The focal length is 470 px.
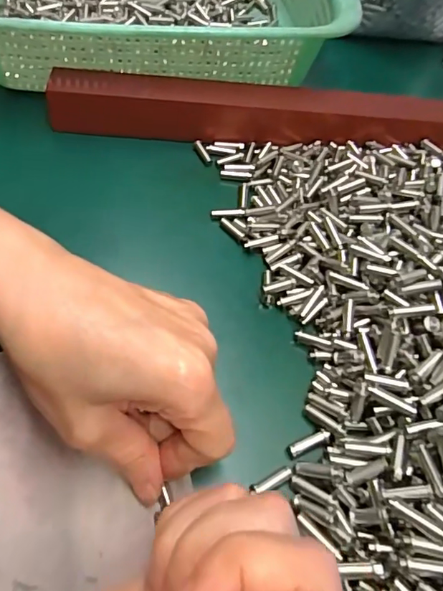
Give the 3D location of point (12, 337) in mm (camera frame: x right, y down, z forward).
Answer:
(-76, 14, 175)

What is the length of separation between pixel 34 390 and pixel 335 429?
0.453ft

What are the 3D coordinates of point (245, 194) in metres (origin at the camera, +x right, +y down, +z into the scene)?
(0.016, -0.069, 0.312)

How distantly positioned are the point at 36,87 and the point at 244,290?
0.693ft

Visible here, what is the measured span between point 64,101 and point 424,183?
24.1 cm

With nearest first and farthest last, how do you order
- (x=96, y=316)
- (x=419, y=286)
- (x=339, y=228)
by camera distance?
(x=96, y=316), (x=419, y=286), (x=339, y=228)

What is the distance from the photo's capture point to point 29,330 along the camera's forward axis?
0.566 ft

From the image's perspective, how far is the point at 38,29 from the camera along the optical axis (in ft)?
0.854

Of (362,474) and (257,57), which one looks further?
(257,57)

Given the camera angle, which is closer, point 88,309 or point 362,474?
point 88,309

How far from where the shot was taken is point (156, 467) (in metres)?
0.213

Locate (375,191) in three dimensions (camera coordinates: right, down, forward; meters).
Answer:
(0.096, -0.067, 0.294)

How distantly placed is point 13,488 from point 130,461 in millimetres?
54

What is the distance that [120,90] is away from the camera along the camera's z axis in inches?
11.56

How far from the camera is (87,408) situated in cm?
18.3

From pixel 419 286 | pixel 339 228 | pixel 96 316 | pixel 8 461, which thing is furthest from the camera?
pixel 339 228

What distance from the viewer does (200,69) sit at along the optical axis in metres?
0.309

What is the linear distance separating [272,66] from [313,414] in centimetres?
22.8

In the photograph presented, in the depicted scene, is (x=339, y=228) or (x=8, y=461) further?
(x=339, y=228)

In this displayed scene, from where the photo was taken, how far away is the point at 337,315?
0.859 feet

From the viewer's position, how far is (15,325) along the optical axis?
6.85 inches

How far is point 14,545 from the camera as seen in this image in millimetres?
206

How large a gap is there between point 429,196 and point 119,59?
22.2cm
